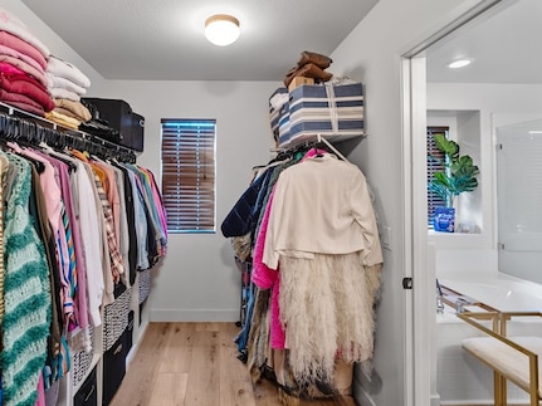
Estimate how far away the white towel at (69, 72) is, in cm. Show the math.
Opposite edges: (48, 62), (90, 82)
Physical span ~ 24.1 cm
Apparent span = sqrt((90 - 48)**2 + (82 - 62)**2) = 47 px
Focal length ~ 330 px
Distance from the camera = focal length * physical span / apparent span = 330 * 24.1 / 47 = 169.2 cm
